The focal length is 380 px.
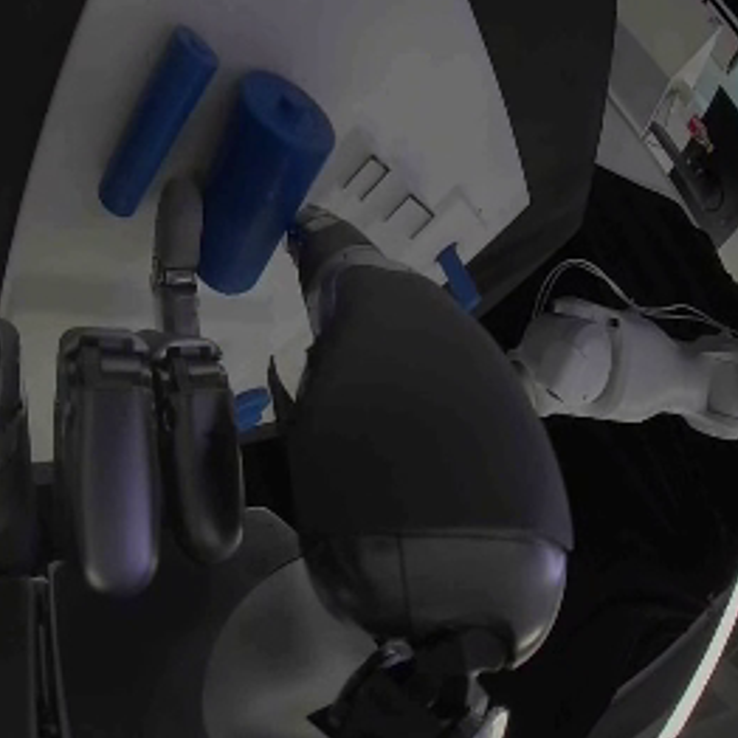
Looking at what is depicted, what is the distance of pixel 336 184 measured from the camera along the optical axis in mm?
158

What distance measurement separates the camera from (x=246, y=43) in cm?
8.5

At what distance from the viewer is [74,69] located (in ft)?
0.20

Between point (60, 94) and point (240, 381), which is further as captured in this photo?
point (240, 381)

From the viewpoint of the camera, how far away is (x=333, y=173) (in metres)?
0.15

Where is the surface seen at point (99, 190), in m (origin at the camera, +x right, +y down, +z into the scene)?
(-0.074, -0.040, 0.083)

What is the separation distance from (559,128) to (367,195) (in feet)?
0.69

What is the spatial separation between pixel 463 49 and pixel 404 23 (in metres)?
0.04

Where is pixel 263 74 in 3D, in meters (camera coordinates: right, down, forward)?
(-0.027, -0.069, 0.094)

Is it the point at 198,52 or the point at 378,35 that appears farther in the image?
the point at 378,35

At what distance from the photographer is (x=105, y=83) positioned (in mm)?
69

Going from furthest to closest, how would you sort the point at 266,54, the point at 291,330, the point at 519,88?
the point at 291,330
the point at 519,88
the point at 266,54

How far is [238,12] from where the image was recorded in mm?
77

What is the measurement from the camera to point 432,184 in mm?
214

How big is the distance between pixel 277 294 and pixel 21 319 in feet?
0.48

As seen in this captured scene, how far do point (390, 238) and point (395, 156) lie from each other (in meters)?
0.05

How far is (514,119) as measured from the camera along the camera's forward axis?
0.22 m
